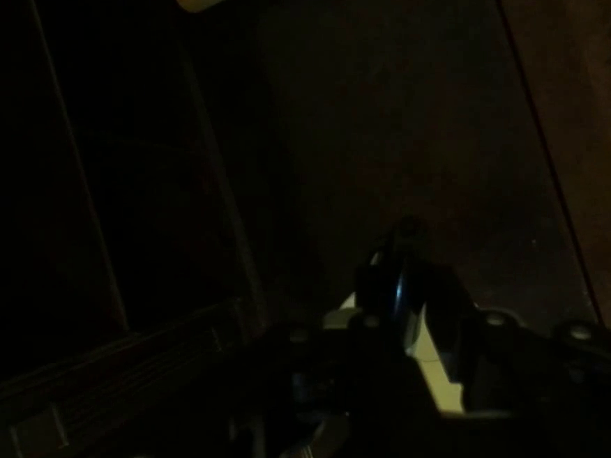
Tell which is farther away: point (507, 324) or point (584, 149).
Point (584, 149) is farther.
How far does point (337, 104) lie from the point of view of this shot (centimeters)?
The camera is 37.5 centimetres from point (337, 104).
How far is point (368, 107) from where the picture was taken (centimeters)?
It's 36.8 centimetres away.
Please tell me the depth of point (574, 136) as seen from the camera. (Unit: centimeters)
The depth is 33.2 centimetres.
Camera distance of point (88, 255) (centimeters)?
The depth is 27.2 centimetres.
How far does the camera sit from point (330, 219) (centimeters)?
I'd estimate 38.0 centimetres.
